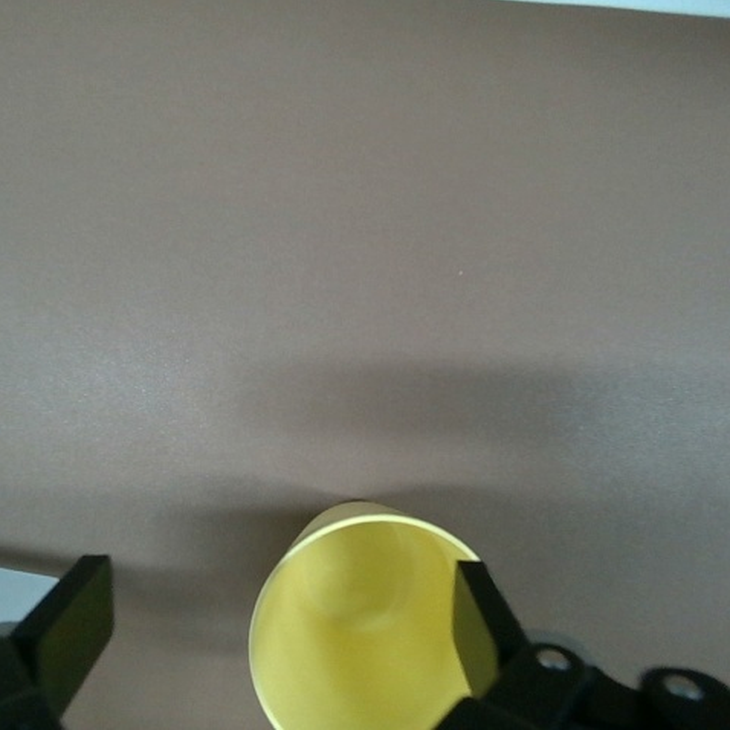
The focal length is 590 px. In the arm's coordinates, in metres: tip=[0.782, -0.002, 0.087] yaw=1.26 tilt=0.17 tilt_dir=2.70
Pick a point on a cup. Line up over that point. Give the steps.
Cup: at (347, 639)
Where the gripper would land: (285, 579)
Offset right in the image ~ 0.022 m
Offset up in the image ~ -0.040 m
Image right, in the arm's axes = (cos(yaw), sin(yaw)) = (cos(1.26), sin(1.26)) = (0.306, 0.952)
Image up, in the arm's axes = (-sin(yaw), cos(yaw)) = (-0.952, 0.306)
Move = offset right * image right + offset up * image up = 0.022 * (0.306, 0.952) + (-0.040) * (-0.952, 0.306) = (0.045, 0.009) m
New position = tip + move = (0.782, -0.002) + (0.045, 0.009) = (0.827, 0.007) m
Distance to move = sqrt(0.045**2 + 0.009**2) = 0.046 m
Lined up already (within 0.02 m)? 0.046 >= 0.02, so no
